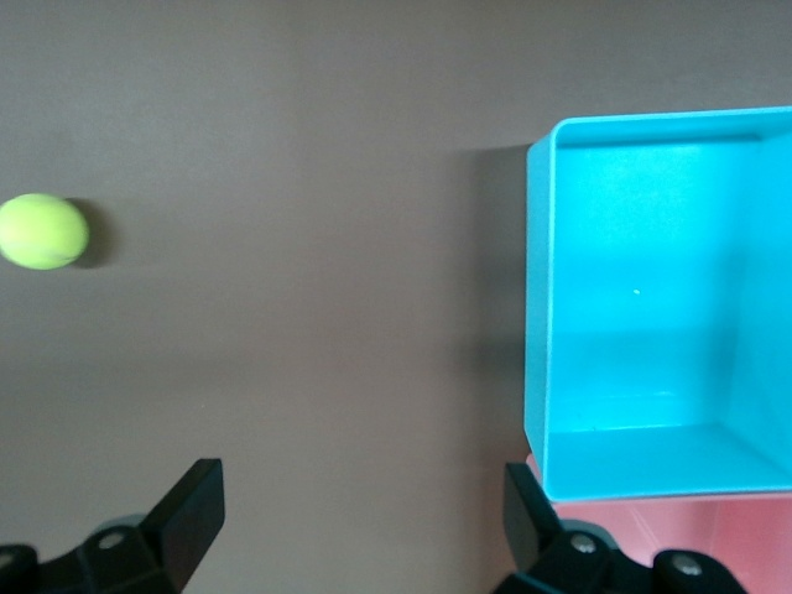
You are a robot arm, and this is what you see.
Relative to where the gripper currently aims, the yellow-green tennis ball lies 29.8 cm to the left and 8.9 cm up.
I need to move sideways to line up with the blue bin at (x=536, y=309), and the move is 13.8 cm to the right.
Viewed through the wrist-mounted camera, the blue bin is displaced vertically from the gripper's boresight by 1.8 cm up.
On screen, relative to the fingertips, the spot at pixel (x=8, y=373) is higher.
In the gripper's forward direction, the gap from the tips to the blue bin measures 27.2 cm.
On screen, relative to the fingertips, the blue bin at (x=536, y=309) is higher.
